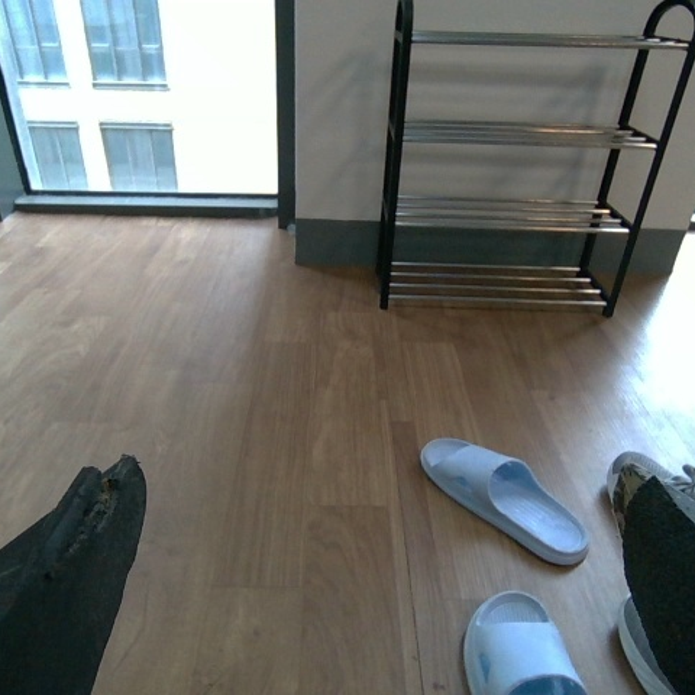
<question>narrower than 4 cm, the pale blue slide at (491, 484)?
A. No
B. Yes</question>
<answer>A.</answer>
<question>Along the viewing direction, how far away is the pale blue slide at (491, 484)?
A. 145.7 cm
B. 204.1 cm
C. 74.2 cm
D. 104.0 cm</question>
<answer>C.</answer>
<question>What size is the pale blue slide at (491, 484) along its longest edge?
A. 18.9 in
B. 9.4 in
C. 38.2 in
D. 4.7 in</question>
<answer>B.</answer>
